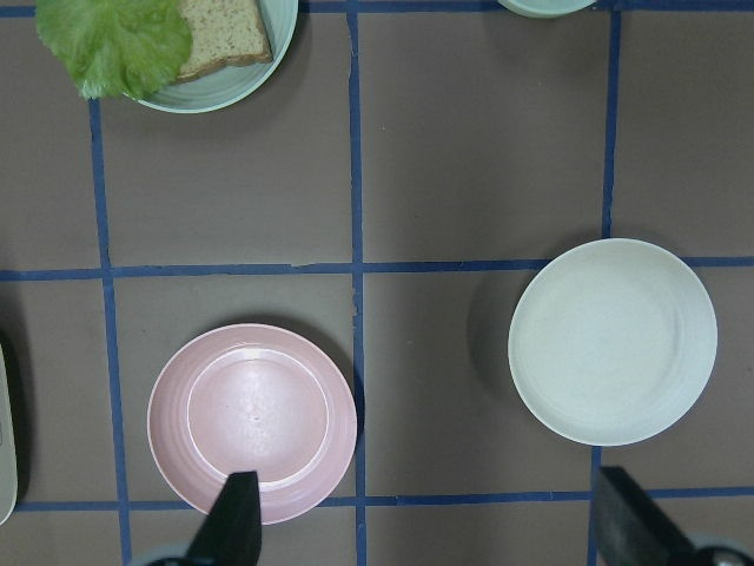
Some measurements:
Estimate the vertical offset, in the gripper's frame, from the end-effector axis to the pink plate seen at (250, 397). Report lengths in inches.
The gripper's vertical error to the pink plate seen at (250, 397), expressed in its own frame, is 3.9 in down.

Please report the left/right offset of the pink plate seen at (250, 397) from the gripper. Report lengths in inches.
Roughly 5.7 in to the left for the pink plate seen at (250, 397).

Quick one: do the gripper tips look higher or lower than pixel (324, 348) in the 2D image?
The gripper tips are lower in the 2D image.

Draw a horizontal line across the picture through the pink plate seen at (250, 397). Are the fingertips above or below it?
The fingertips appear below the pink plate seen at (250, 397) in the picture.

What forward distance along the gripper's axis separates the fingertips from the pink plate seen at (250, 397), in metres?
Still 0.377 m.

